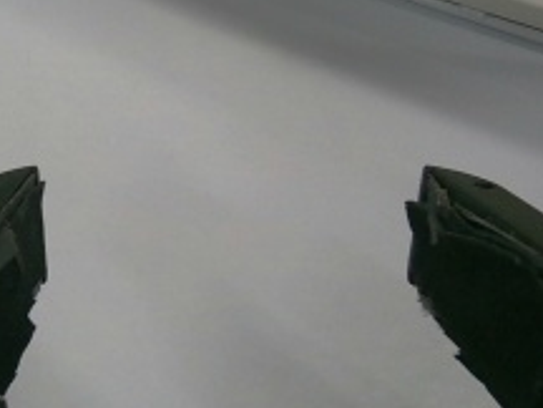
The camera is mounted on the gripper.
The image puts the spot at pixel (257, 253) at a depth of 7 inches.
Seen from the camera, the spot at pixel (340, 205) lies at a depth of 7 inches.
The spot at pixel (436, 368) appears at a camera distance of 6 inches.
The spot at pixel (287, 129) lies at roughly 8 inches from the camera.
